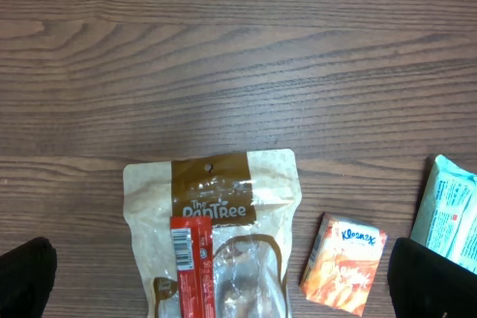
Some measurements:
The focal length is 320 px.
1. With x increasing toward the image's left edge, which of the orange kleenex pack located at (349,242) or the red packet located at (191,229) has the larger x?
the red packet
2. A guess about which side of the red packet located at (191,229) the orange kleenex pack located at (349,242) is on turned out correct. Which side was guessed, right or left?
right
